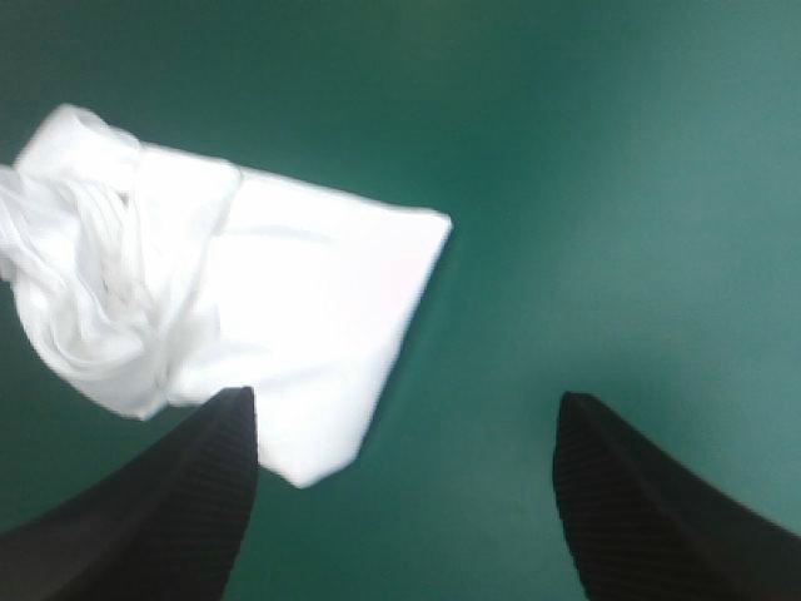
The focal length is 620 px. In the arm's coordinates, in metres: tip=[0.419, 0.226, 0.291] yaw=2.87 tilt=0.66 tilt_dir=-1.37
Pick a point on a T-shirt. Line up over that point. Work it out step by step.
T-shirt: pixel (289, 288)
Where the gripper would land: (532, 418)
Error right in the picture ≈ -0.128 m
Error up in the picture ≈ 0.067 m
Picture right, in the arm's axes = (cos(yaw), sin(yaw)) = (cos(2.87), sin(2.87)) = (-0.963, 0.268)
Picture up, in the arm's axes = (-sin(yaw), cos(yaw)) = (-0.268, -0.963)
Move = error right × picture right + error up × picture up = -0.128 × (-0.963, 0.268) + 0.067 × (-0.268, -0.963) = (0.105, -0.099) m
Goal = tip + move = (0.419, 0.226) + (0.105, -0.099) = (0.524, 0.127) m
Distance to move = √(0.105² + (-0.099)²) = 0.144 m
Lined up before moving (within 0.02 m)? 0.144 ≥ 0.02, so no
